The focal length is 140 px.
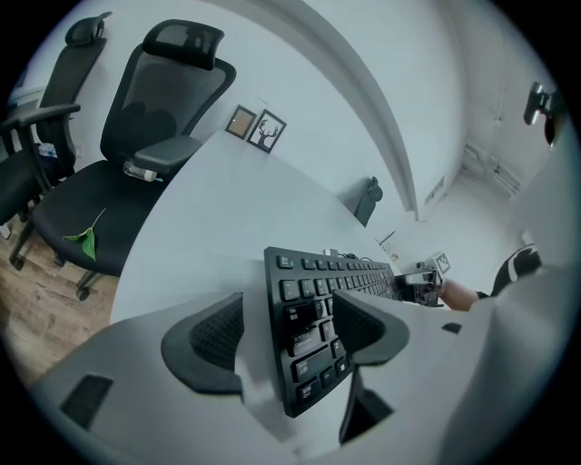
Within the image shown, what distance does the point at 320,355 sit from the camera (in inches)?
3.55

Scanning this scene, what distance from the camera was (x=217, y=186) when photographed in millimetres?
200

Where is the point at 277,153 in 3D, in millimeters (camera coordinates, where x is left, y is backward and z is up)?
(65, -743, 459)

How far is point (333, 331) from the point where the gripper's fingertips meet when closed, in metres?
0.05

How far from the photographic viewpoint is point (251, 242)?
0.531 ft

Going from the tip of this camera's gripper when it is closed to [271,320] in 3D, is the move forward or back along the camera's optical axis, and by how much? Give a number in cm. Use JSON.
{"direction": "back", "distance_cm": 3.2}

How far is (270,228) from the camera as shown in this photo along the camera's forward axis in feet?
0.69

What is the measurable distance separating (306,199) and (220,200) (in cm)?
33.0

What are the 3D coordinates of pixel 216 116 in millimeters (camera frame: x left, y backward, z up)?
(346, -501, 551)

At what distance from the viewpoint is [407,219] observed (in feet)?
6.53

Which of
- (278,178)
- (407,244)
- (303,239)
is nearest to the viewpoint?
(303,239)

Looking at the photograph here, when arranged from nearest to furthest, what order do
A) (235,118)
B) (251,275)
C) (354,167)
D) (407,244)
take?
1. (251,275)
2. (235,118)
3. (354,167)
4. (407,244)

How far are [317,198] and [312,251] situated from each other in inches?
15.16

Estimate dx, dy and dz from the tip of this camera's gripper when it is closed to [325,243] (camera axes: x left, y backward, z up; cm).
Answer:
(-7.6, -19.3, 2.3)

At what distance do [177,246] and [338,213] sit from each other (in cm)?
64.0

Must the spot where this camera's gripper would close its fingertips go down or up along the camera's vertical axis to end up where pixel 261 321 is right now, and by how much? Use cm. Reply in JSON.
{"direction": "down", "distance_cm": 2.1}

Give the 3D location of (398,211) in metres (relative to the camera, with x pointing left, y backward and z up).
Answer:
(-1.642, -1.701, 0.290)

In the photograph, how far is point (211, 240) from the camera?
4.98 inches

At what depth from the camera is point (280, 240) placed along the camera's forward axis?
0.662ft

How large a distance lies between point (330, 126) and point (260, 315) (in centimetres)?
98.0

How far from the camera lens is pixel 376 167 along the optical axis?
3.404 feet

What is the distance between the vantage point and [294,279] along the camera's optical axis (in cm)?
9.6

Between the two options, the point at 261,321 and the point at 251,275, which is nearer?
the point at 261,321

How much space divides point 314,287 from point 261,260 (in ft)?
0.23

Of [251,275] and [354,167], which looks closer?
[251,275]

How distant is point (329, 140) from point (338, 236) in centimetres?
71.6

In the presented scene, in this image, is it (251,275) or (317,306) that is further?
(251,275)
